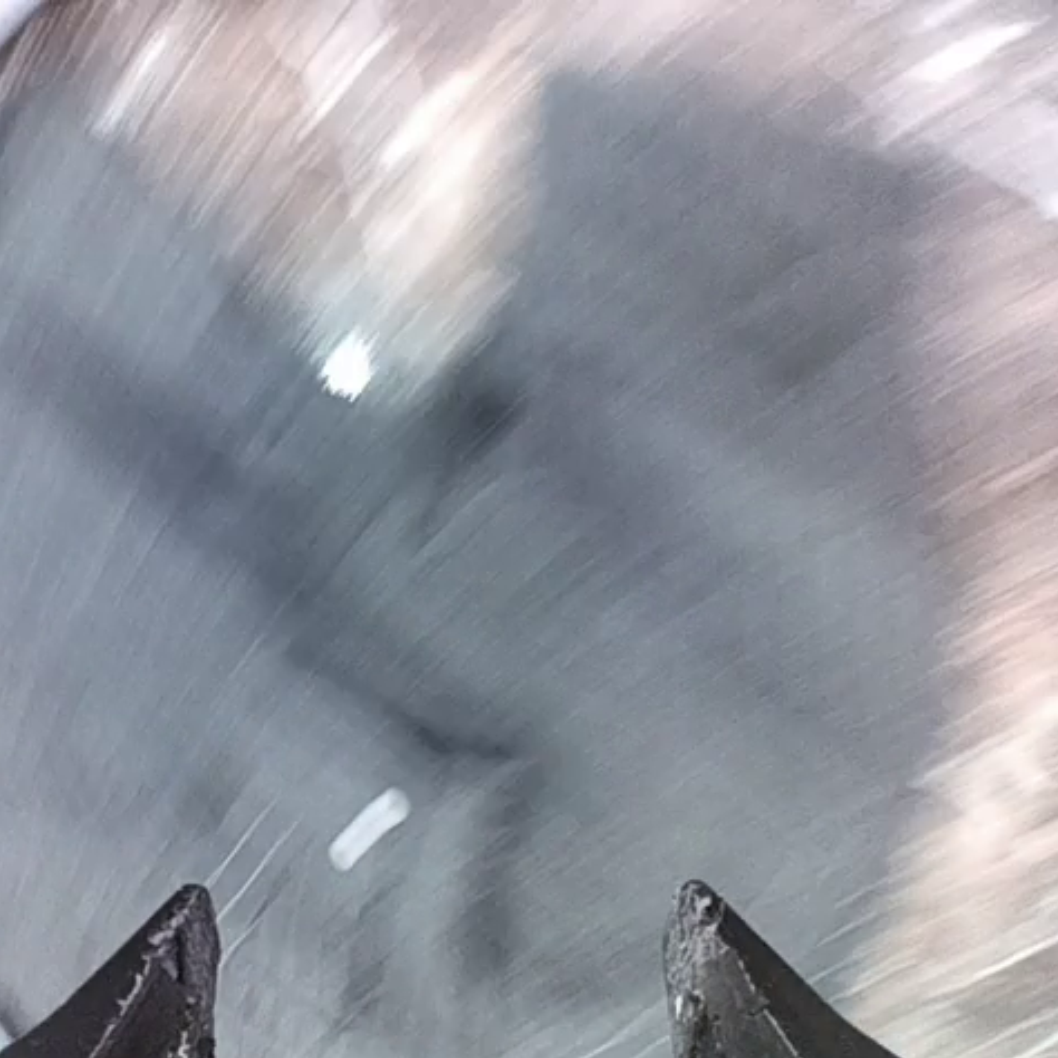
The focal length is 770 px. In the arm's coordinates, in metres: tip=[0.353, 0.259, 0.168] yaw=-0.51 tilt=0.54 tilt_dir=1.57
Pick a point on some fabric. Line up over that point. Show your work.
Fabric: at (135, 601)
Going straight down, the gripper lands at: (579, 703)
Error right in the image ≈ -0.180 m
Error up in the image ≈ 0.030 m
Image right, in the arm's axes = (cos(yaw), sin(yaw)) = (cos(-0.51), sin(-0.51)) = (0.873, -0.488)
Image up, in the arm's axes = (-sin(yaw), cos(yaw)) = (0.488, 0.873)
Move = error right * image right + error up * image up = -0.180 * (0.873, -0.488) + 0.030 * (0.488, 0.873) = (-0.143, 0.114) m
Goal = tip + move = (0.353, 0.259) + (-0.143, 0.114) = (0.210, 0.373) m
Length of the move = sqrt((-0.143)^2 + 0.114^2) = 0.183 m
Lined up already (within 0.02 m)? 0.183 >= 0.02, so no
